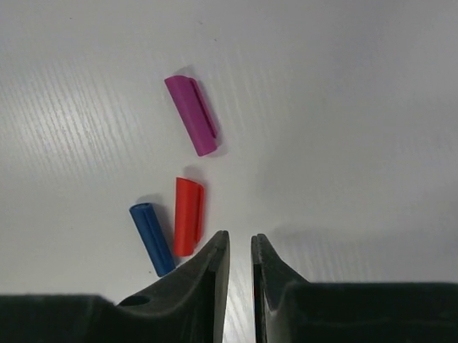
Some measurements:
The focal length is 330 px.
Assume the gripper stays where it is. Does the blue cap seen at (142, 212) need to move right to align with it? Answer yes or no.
yes
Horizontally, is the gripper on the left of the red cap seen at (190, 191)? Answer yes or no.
no
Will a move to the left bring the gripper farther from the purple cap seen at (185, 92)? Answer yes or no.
no
